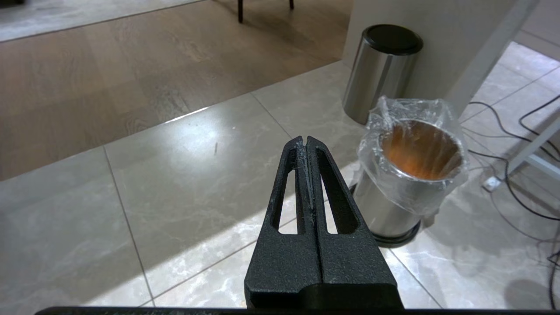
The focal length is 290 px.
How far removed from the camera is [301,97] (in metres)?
1.26

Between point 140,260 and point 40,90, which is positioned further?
point 40,90

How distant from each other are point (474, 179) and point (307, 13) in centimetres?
141.1

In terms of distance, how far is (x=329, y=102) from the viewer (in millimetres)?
1242

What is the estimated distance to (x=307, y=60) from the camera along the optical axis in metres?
1.47

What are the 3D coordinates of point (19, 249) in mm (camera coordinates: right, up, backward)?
(-724, -245, -792)

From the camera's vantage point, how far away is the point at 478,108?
1.23 meters

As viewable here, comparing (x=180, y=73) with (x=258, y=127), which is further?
(x=180, y=73)

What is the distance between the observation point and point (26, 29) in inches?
64.85

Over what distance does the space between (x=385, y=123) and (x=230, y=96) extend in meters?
0.77

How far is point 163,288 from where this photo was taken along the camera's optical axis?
73.1 centimetres

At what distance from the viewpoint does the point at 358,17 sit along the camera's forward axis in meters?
1.23

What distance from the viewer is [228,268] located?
76.9 cm

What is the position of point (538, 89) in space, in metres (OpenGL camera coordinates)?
(1.201, 0.332, -1.317)

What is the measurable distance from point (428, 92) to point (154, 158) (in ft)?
3.40

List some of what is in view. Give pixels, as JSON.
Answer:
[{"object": "bin", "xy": [411, 175]}]

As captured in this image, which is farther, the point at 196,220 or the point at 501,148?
the point at 501,148

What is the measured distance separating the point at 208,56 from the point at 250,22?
0.44 m
